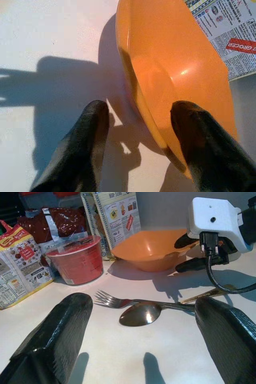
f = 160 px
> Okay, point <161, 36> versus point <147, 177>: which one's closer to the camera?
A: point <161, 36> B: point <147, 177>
B
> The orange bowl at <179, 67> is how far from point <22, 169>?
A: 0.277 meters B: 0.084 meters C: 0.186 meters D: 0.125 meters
C
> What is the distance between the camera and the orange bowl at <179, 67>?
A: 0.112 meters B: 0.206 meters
B
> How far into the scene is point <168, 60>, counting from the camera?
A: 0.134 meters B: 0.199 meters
B
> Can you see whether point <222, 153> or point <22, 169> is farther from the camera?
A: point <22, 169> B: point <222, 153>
A
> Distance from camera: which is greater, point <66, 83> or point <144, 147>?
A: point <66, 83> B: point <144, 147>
B
